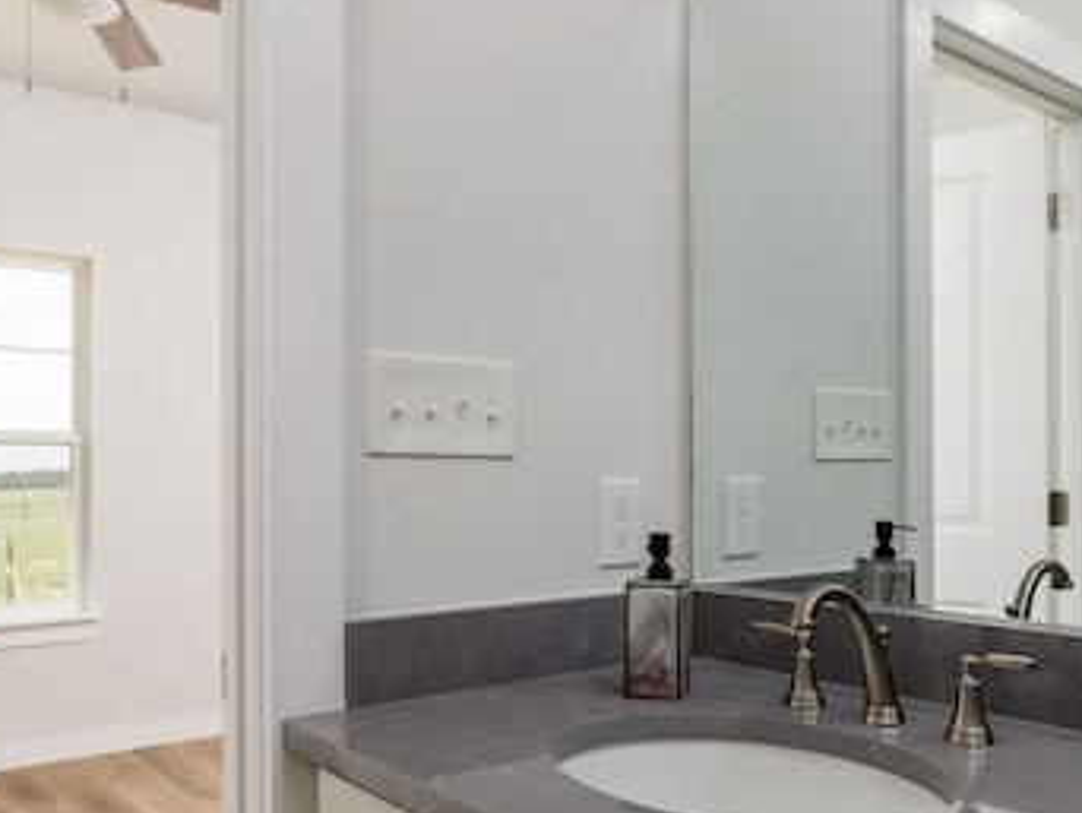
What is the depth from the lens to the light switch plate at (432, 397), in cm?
131.8
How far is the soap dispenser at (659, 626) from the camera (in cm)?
128.7
